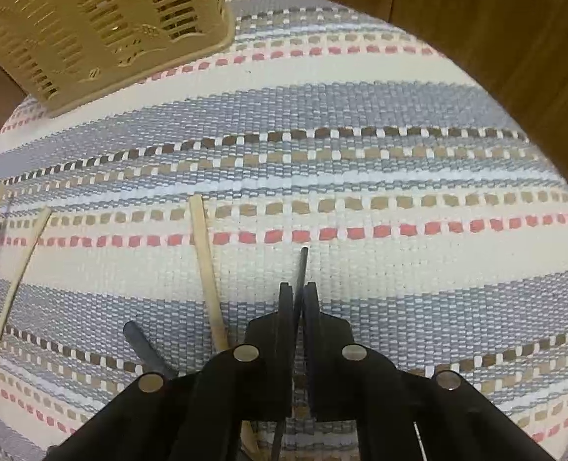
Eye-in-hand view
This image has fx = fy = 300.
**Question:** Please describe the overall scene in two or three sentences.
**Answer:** A woven cloth with stripes of grey-blue, white, red, tan and dark brown covers most of the view, with a brown surface visible at the upper right. Thin pale sticks and slender dark objects lie on the cloth, and part of a tan perforated container appears at the upper left. The dark fingers of a gripper extend into view from the bottom.

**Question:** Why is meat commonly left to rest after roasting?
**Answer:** Resting allows the juices to redistribute, so that less liquid is lost when the meat is carved.

**Question:** Compared with the thin dark utensil handle at x=302, y=263, is the spot at pixel x=351, y=109 closer to the camera? Return a boolean.
**Answer:** False

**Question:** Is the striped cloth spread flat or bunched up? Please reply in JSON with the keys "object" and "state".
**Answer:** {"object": "striped cloth", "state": "spread flat"}

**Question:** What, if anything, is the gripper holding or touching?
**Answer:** A thin, dark, pointed stick appears to be between the gripper's fingers.

**Question:** Give me the depth of the spot at pixel x=130, y=305. Measure in centimetres. Roughly is fine.
**Answer:** 14 centimetres

**Question:** Measure the thin dark utensil handle at x=302, y=263 to the wooden stick at x=208, y=265, straight line. Measure in centimetres. Roughly is fine.
**Answer:** 5 centimetres

**Question:** Please report the distance between the lens and the wooden stick at x=208, y=265. Measure in centimetres. Roughly is fine.
**Answer:** 15 centimetres

